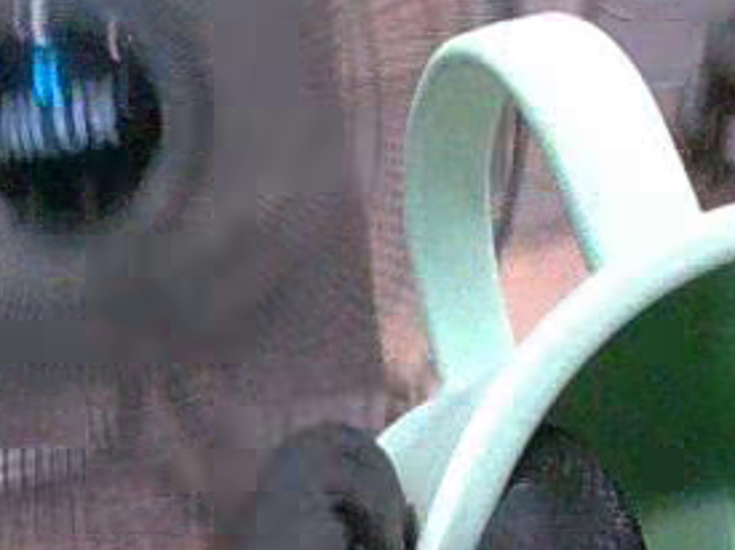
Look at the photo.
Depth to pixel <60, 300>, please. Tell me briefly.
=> From the viewpoint of this photo, pixel <60, 300> is 21.3 in away.
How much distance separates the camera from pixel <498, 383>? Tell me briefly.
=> Looking through the camera, pixel <498, 383> is about 3.0 in away.
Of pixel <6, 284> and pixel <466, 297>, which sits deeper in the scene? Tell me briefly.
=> Comparing pixel <6, 284> with pixel <466, 297>, the object at greater depth is pixel <6, 284>.
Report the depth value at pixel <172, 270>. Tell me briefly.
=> The z-distance from the camera to pixel <172, 270> is 21.5 in.
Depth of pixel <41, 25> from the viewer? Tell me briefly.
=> Pixel <41, 25> appears at a camera distance of 19.4 in.
